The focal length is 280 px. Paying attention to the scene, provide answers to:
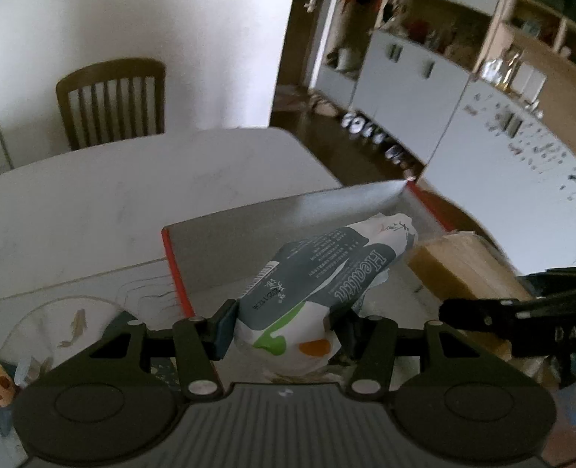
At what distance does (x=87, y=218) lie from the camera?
1.017 ft

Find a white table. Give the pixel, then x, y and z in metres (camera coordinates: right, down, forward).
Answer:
(138, 199), at (-0.211, -0.050, 0.351)

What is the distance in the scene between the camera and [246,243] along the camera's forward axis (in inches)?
10.03

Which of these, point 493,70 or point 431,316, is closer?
point 431,316

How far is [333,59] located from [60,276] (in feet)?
9.946

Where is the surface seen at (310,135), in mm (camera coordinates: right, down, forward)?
(180, -797, 2157)

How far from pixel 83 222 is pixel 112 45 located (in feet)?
2.836

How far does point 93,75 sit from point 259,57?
2.262 feet

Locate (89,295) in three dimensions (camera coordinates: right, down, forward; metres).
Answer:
(-0.220, 0.067, 0.244)

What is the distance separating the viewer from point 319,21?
226.2 cm

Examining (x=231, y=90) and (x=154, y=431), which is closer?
(x=154, y=431)

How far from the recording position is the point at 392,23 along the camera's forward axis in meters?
1.778

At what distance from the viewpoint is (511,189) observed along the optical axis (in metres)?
1.257

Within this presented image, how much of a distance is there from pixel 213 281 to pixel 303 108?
2.607m

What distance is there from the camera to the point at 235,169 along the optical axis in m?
0.433

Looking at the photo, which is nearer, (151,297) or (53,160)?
(151,297)

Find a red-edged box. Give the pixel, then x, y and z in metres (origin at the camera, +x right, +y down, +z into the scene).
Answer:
[172, 259], at (-0.079, 0.017, 0.180)

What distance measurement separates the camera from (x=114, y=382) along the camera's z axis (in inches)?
2.04

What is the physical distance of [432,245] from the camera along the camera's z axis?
169 millimetres
